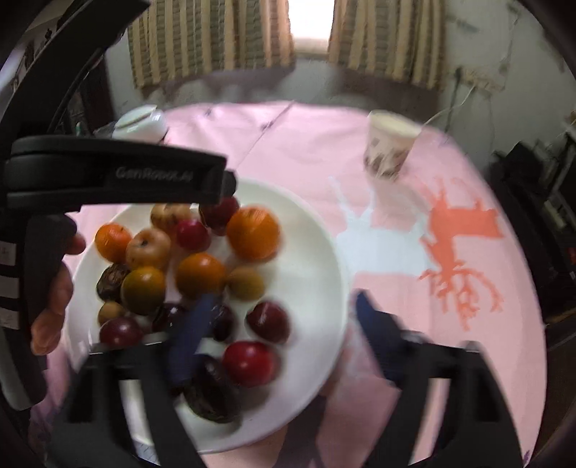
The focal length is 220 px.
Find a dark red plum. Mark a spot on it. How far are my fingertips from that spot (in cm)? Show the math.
Where the fingertips would meet: pixel (287, 296), depth ~ 12.9 cm
Dark red plum: pixel (268, 321), depth ~ 12.4 cm
Forward = object depth - fingertip depth = 12.4 - 12.9 = -0.5 cm
Right of the fingertips ~ -1.1 cm
Down from the fingertips ~ 1.5 cm
Straight-line distance = sqrt(forward**2 + right**2 + down**2) = sqrt((-0.5)**2 + (-1.1)**2 + 1.5**2) = 1.9 cm
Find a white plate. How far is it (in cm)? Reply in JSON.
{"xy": [317, 252], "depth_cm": 17.7}
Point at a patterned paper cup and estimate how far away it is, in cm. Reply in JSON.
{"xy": [387, 149], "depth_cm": 24.1}
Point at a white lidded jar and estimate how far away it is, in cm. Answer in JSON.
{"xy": [140, 124], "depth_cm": 35.1}
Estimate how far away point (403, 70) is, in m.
0.520
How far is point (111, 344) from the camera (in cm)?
10.2
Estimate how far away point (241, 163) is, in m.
0.318
